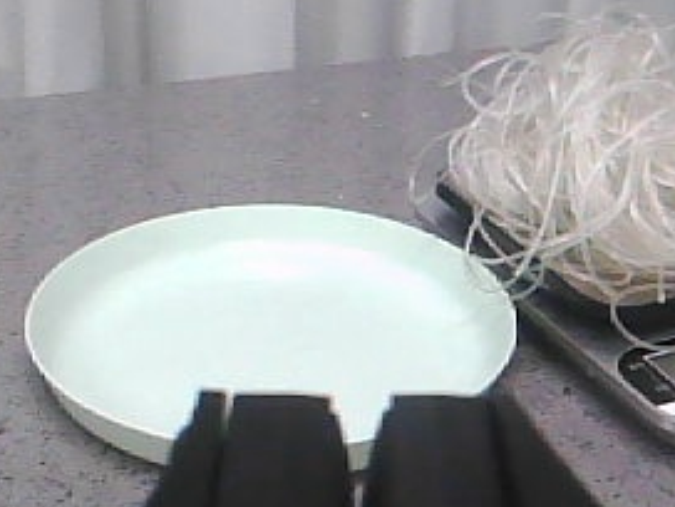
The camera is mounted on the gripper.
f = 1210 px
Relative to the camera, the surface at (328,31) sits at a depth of 33 inches.
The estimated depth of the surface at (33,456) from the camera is 16 inches.
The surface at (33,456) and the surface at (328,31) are 19 inches apart.
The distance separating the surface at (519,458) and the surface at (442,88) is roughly 27 inches.
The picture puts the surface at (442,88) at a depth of 31 inches.
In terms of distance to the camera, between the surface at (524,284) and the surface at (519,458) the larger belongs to the surface at (524,284).
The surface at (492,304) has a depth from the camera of 19 inches.
